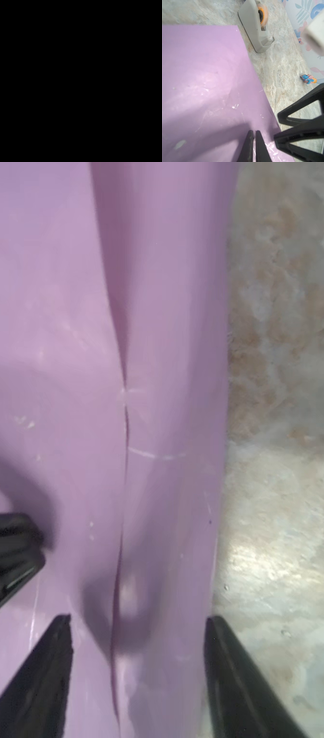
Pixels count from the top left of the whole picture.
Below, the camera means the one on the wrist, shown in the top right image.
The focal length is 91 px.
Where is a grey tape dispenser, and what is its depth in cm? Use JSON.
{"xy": [256, 28], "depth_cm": 22.8}
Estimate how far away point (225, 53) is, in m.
0.082
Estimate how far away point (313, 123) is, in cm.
8.0
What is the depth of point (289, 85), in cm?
32.2
